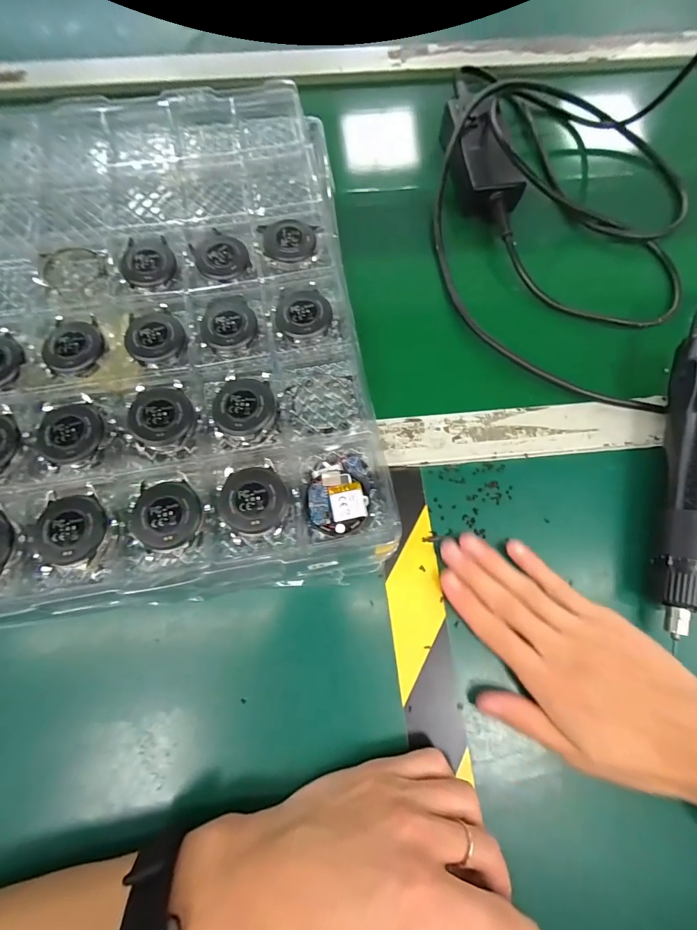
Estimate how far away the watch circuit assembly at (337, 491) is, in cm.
26.4
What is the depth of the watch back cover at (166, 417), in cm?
27.8
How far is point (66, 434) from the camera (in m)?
0.270
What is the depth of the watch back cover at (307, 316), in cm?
30.8
